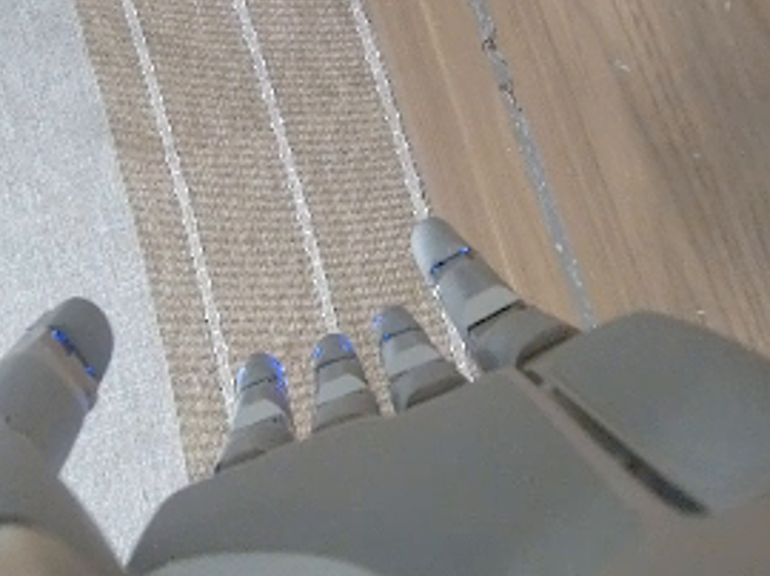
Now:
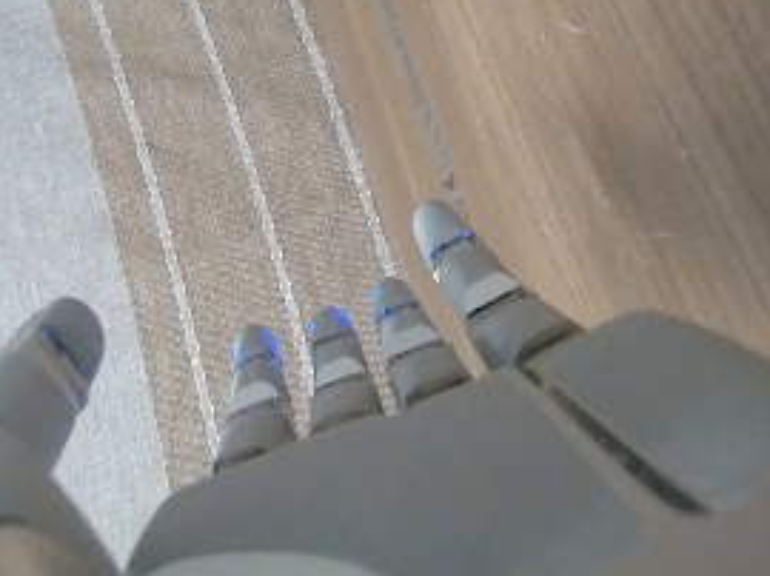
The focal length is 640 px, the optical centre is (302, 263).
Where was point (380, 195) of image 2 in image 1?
[400, 85]
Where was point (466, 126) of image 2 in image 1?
out of view
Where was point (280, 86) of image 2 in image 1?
out of view
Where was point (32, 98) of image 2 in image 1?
out of view
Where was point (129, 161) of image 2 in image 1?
[125, 50]
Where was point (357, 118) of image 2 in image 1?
out of view
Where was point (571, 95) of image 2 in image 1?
out of view
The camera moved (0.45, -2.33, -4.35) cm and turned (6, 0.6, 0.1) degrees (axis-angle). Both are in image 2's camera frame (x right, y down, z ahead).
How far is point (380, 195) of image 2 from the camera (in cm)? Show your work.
In image 1: (400, 85)
Lens distortion: small, but non-square pixels can throw off triangulation
Depth by eye ~ 60.6 cm
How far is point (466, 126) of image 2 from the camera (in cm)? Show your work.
In image 1: out of view, so can't triangulate
Depth by eye ~ 33.1 cm
